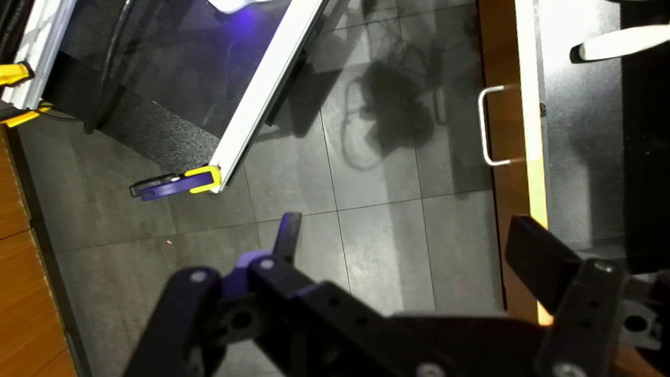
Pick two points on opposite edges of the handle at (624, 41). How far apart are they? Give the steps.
Real span ≈ 3.1 cm
Endpoints: (622, 29), (627, 54)
Span in pixels = √((627 − 622)² + (54 − 29)²) = 25 px
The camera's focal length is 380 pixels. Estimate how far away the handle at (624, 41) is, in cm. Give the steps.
Distance from the camera = focal length × real span ÷ span in pixels = 380 × 3.1 ÷ 25 = 47.1 cm
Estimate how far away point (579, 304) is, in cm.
9.2
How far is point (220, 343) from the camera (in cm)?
11.1
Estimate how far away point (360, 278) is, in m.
1.412
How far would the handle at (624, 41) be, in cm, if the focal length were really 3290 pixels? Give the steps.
Distance from the camera = focal length × real span ÷ span in pixels = 3290 × 3.1 ÷ 25 = 408.0 cm
